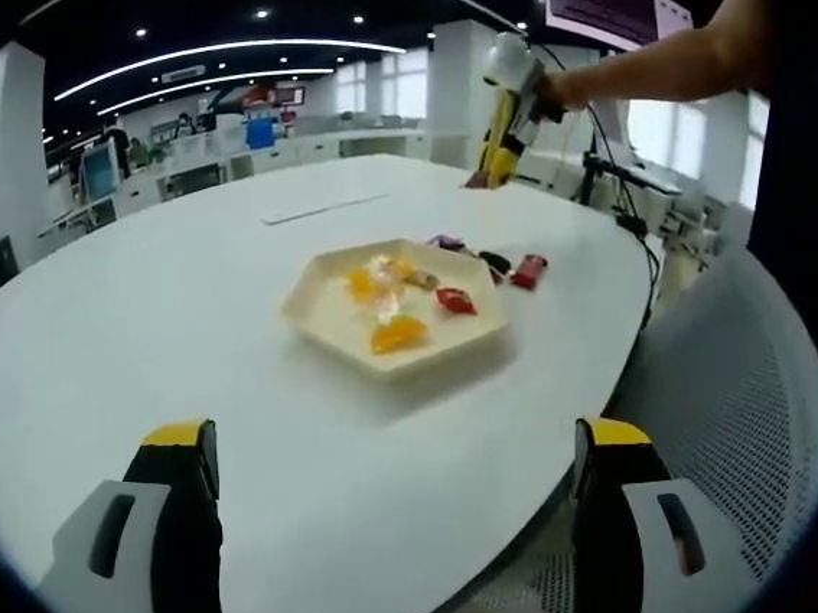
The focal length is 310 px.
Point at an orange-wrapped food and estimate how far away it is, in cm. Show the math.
Position in the image: (403, 332)
Opposite edges: (371, 339), (424, 326)
Size in pixels = sqrt((424 - 371)^2 + (339 - 326)^2) = 55 px
Physical size ≈ 4.9 cm
Distance = focal length * physical size / size in pixels = 310 * 4.9 / 55 = 27.6 cm
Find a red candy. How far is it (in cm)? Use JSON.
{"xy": [453, 300], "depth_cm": 29.9}
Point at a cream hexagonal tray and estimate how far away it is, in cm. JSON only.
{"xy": [319, 307], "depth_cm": 31.1}
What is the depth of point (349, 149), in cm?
328.7
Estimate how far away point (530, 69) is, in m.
0.269
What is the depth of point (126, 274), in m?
0.396
